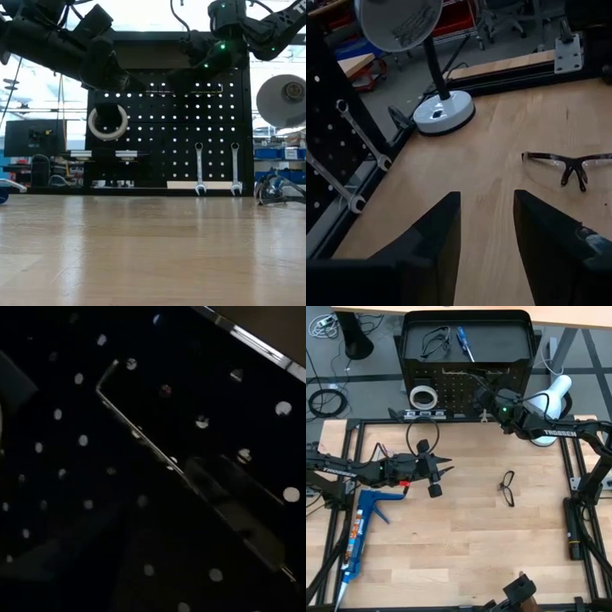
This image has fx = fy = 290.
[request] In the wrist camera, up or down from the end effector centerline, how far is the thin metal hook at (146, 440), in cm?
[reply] 0.5 up
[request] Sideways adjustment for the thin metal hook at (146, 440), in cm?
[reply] 2.8 left
